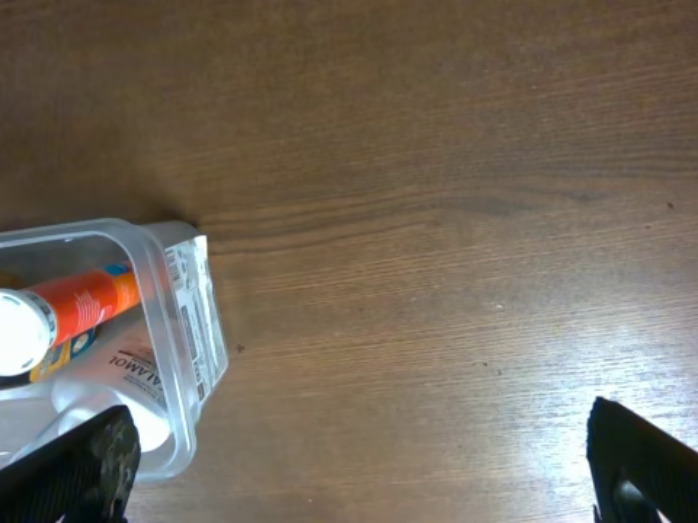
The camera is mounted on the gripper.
Find the real distance, not the image one, between point (499, 350) and point (342, 297). No need to be exact. About 110mm.
Please tell me the depth of point (511, 99) as seen from the camera. No need to be exact. About 284mm.
Camera distance of point (231, 448)? No need to be exact. About 343mm.
